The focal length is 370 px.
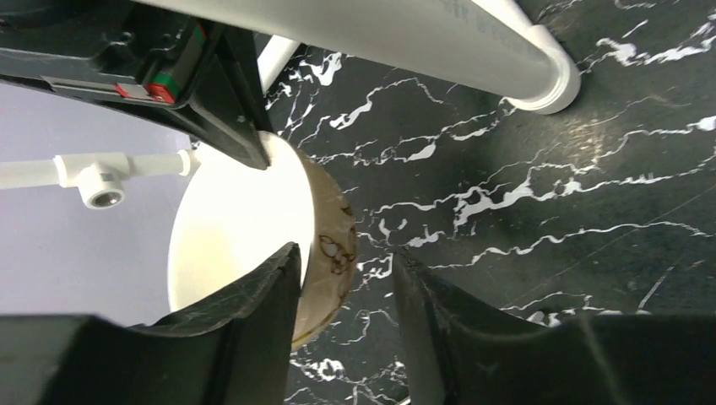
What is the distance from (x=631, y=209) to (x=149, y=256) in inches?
20.62

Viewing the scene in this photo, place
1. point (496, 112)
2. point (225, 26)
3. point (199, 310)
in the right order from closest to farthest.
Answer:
point (199, 310)
point (225, 26)
point (496, 112)

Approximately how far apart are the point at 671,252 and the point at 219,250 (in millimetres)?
262

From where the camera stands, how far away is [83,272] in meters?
0.44

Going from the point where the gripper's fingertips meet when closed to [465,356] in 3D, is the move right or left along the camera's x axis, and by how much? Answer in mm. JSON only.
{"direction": "right", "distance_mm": 17}

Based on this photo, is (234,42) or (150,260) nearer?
(234,42)

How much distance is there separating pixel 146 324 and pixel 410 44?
0.51 meters

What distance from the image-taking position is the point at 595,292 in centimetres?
23.0

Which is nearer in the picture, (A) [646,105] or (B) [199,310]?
(B) [199,310]

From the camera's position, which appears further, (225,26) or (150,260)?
(150,260)

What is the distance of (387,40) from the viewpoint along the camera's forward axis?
0.294ft

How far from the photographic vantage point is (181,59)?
0.12 meters

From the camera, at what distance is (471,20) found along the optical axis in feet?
0.34

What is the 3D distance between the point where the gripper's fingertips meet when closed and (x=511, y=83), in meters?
0.10

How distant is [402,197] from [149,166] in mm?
305

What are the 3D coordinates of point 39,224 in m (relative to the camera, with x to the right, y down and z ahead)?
(-0.363, 0.022, 0.419)

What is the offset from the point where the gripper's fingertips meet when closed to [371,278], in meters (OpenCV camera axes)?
(0.022, 0.052, 0.199)

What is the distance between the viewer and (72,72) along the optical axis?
11.3 centimetres

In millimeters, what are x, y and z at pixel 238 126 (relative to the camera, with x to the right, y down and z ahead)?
(-52, -36, 166)

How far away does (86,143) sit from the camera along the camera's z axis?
48.1 centimetres

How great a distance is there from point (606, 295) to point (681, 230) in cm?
5.5

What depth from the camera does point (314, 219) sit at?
0.15 metres

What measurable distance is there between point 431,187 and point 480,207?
43 millimetres

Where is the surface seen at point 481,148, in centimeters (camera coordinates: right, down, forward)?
(9.5, -4.2, 26.6)

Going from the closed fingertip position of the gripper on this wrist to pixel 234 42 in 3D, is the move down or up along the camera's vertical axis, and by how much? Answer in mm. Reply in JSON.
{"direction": "up", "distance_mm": 84}

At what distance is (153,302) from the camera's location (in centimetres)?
48.1

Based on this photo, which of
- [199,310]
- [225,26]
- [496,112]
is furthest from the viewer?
[496,112]
